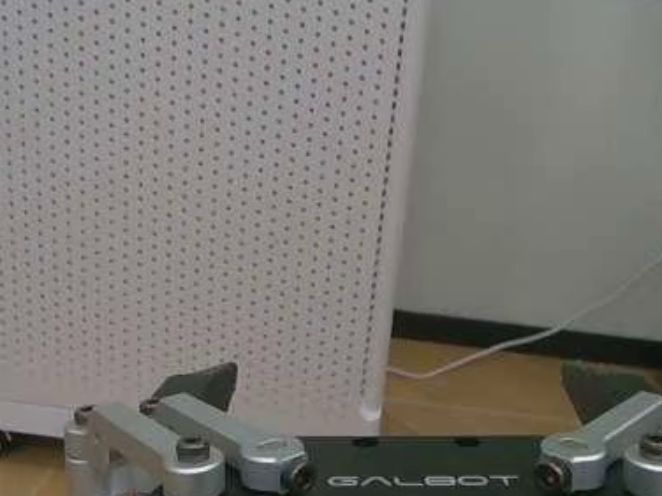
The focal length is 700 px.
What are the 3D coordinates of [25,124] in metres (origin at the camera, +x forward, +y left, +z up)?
(0.790, 0.343, 0.140)

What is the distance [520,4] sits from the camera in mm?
1171

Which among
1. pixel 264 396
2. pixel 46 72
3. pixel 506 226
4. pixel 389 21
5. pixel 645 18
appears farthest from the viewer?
pixel 506 226

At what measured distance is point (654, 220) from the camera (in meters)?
1.26

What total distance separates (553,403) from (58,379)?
2.598ft

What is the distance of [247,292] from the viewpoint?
0.82m

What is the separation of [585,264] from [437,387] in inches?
14.74

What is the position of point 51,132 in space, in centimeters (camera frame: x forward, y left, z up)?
(79.0, 31.3, 13.0)

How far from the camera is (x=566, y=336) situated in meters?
1.34

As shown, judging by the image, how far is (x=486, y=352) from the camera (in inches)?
52.48

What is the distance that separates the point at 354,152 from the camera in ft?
2.48

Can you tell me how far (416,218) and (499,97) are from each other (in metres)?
0.27

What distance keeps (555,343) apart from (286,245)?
75.6 cm

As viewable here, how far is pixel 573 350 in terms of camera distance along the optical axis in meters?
1.34

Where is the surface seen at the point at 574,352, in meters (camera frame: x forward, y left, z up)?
(1.341, -0.476, -0.205)

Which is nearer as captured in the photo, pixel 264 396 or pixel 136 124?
pixel 136 124

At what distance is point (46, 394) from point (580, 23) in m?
1.01

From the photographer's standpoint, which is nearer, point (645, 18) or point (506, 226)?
point (645, 18)

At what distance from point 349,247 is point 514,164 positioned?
58.5 centimetres

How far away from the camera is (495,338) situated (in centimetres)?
135.3

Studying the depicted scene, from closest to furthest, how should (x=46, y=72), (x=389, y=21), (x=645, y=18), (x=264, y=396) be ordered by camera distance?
(x=389, y=21) < (x=46, y=72) < (x=264, y=396) < (x=645, y=18)

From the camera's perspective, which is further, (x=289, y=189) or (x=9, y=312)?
(x=9, y=312)

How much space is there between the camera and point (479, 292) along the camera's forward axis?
1.34 meters
